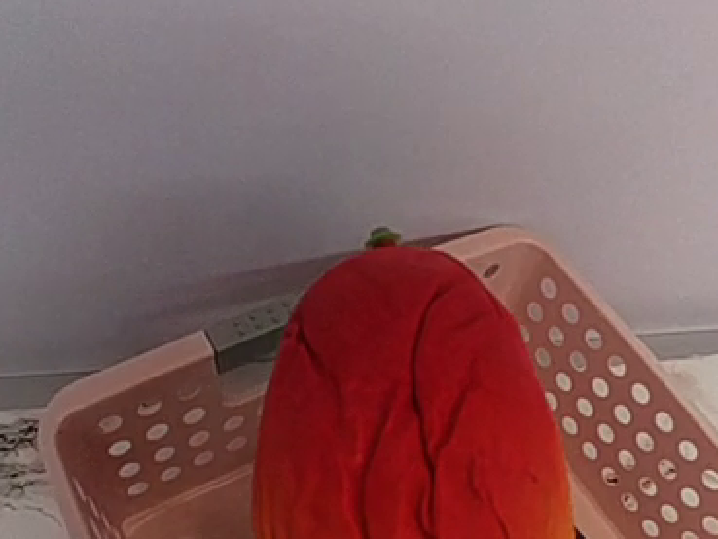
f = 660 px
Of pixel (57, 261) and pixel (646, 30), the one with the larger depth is pixel (57, 261).
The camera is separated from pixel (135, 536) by 0.24 m.
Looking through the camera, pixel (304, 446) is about 0.08 m away.
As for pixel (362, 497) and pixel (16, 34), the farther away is pixel (16, 34).
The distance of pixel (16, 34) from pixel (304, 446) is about 0.18 m.
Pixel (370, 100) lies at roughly 0.23 m from the camera.
